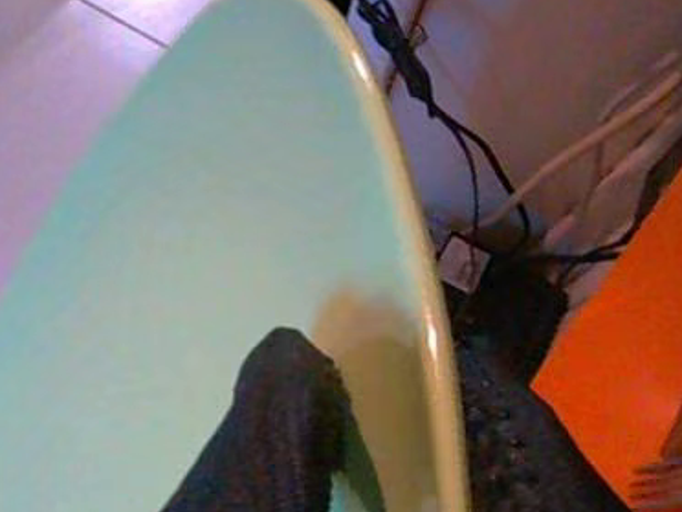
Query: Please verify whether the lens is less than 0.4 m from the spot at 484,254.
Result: no
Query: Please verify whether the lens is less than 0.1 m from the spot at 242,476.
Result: yes
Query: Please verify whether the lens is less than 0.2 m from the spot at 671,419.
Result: no
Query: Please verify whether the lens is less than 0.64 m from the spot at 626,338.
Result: yes
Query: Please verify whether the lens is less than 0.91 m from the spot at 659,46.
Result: yes
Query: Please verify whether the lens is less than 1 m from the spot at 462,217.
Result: yes
